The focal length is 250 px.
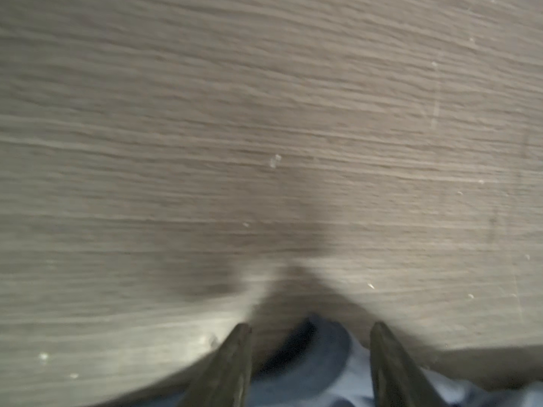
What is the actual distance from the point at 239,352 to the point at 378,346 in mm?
45

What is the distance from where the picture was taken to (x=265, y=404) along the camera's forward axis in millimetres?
110

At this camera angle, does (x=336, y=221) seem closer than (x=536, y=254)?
Yes

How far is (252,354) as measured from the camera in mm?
119

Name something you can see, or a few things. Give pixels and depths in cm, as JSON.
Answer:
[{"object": "wood-grain table", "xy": [290, 115], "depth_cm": 10.5}]

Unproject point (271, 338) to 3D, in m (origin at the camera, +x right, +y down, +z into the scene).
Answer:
(0.001, 0.058, 0.119)

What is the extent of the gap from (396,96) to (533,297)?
150mm

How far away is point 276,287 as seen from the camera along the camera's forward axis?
11.6 centimetres

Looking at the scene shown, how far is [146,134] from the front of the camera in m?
0.100

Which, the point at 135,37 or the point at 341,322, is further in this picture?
the point at 341,322

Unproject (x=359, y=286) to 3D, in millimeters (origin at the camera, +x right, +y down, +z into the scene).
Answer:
(44, 39, 121)

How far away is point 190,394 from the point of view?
0.067 m

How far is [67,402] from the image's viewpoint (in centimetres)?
11.1

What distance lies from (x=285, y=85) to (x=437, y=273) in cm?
11.8

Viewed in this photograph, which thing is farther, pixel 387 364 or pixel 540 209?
pixel 540 209

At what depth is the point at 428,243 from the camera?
0.123 m

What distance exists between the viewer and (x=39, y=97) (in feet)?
0.311
